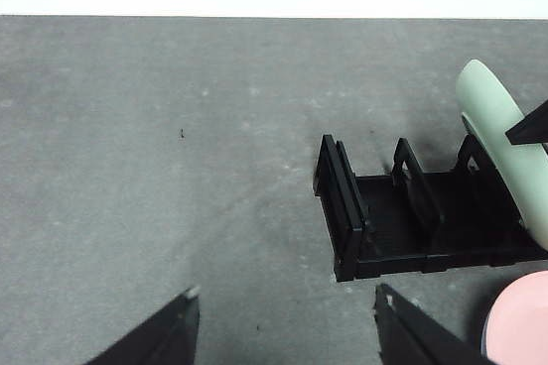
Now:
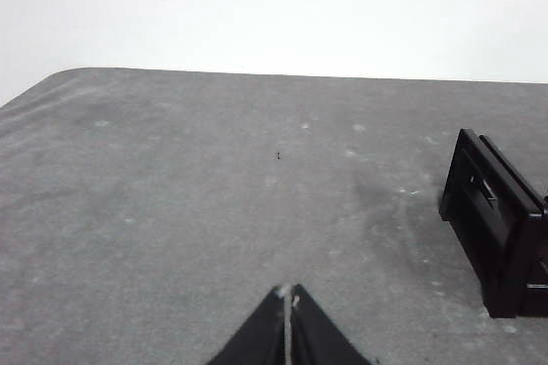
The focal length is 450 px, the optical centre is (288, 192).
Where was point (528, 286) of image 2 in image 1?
[359, 261]
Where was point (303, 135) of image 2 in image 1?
[203, 105]
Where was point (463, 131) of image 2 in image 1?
[324, 138]
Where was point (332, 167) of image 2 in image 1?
[229, 144]
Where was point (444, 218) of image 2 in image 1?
[316, 194]
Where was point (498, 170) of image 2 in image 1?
[342, 184]
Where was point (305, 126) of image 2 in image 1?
[205, 92]
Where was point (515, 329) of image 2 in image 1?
[351, 289]
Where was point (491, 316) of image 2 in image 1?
[337, 281]
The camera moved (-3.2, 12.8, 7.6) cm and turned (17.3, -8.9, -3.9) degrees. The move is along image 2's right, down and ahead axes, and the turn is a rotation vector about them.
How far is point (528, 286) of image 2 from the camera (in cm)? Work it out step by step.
In image 1: (359, 261)
Lens distortion: small
Corrected for the turn = (359, 261) rotated by (-17.3, 8.9, 3.9) degrees = (434, 426)
Disparity in y = 426 - 286 = 140 px
Pixels from centre = 426 - 192 = 234 px
Depth = (focal length · move down - pixels from centre · move ahead) / disparity = (450 · 12.8 - 234 · 7.6) / 140 = (5760 - 1778.4) / 140 = 3981.6 / 140 = 28.4 cm
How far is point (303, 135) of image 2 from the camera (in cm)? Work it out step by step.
In image 1: (203, 105)
Lens distortion: small
Corrected for the turn = (203, 105) rotated by (-17.3, 8.9, 3.9) degrees = (276, 240)
Disparity in y = 240 - 135 = 105 px
Pixels from centre = 240 - 192 = 48 px
Depth = (focal length · move down - pixels from centre · move ahead) / disparity = (450 · 12.8 - 48 · 7.6) / 105 = (5760 - 364.8) / 105 = 5395.2 / 105 = 51.4 cm
